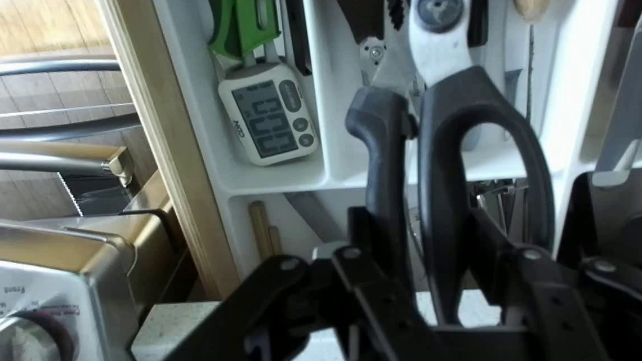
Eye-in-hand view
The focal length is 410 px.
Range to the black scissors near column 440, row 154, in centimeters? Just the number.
15.5
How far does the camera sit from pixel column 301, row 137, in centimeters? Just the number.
34.4
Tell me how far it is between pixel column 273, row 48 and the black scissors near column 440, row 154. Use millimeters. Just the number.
208
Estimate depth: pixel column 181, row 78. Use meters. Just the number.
0.299
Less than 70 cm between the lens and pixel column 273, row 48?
Yep.
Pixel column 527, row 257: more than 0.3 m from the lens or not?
Nope.
